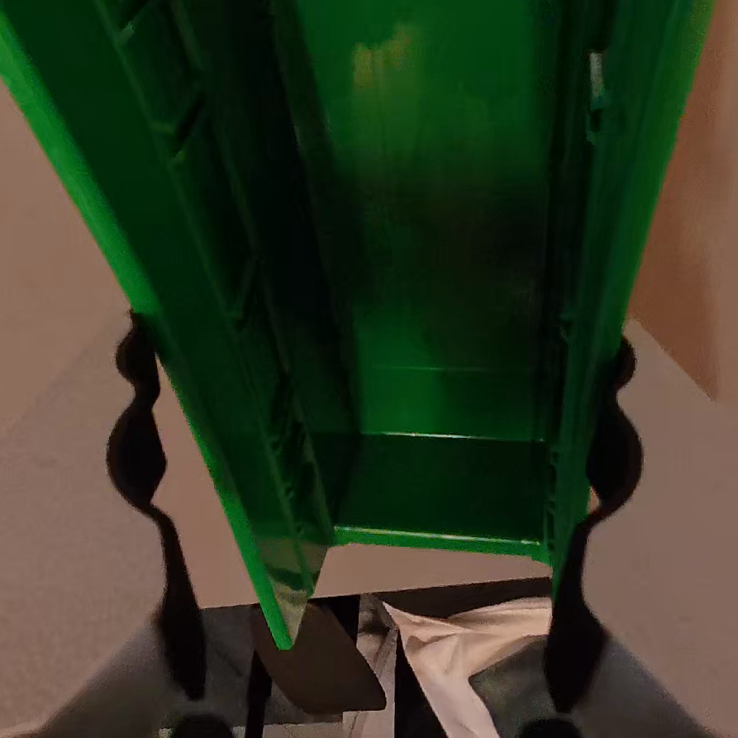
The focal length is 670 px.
What is the depth value of pixel (337, 719)? Report lengths in cm. A rough figure will do.
266
How far is pixel (354, 454) from where the picture was taken? Report lengths in cm. A rough figure will do.
26
Check which of pixel (401, 537) and pixel (560, 326) is farther from the camera.
pixel (401, 537)
What is the true 3D distance from pixel (560, 326) to pixel (354, 454)? Report lengths in cm. A rough figure will do.
12
camera to pixel (504, 487) distance pls
Report lengths in cm. A rough figure will do.
24
Judge whether pixel (644, 108) lies more than 6.6 cm away from the camera. Answer yes or no.
yes
